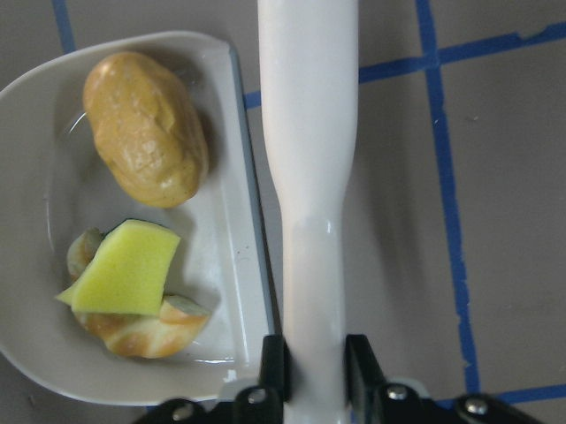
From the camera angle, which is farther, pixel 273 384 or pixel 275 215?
pixel 275 215

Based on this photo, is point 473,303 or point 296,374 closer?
point 296,374

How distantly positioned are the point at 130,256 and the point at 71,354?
0.089 metres

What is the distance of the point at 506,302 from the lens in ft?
0.917

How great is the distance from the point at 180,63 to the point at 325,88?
0.156 m

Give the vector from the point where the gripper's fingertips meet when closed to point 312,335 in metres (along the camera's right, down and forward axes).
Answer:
(-0.002, -0.012, -0.007)

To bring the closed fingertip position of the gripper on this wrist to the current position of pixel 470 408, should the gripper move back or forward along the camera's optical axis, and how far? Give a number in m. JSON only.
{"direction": "back", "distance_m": 0.056}

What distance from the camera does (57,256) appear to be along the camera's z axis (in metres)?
0.310

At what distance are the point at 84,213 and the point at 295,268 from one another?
210 mm

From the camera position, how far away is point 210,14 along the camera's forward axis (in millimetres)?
273

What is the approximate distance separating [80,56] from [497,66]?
27.3 centimetres

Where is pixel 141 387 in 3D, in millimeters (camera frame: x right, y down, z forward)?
(-101, 123, 291)

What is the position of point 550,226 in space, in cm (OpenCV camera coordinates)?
(17.5, 0.9, 26.9)

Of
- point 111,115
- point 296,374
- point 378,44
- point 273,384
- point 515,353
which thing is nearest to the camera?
point 273,384

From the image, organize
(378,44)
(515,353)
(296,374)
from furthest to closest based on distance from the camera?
(515,353)
(378,44)
(296,374)

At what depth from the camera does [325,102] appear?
161mm

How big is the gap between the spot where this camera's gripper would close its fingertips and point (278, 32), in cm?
13.0

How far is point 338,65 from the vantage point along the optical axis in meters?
0.161

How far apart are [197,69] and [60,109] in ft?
0.337

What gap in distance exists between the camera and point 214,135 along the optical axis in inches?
11.18

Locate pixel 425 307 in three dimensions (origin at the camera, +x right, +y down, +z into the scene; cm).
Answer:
(9.9, 6.6, 28.6)

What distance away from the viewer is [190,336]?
288 mm

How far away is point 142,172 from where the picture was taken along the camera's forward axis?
241mm

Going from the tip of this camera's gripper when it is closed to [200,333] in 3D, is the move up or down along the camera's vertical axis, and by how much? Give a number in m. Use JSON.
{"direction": "down", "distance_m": 0.031}

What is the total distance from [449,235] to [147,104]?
0.209 meters

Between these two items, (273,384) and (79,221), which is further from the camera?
(79,221)

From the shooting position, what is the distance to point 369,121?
0.272 m
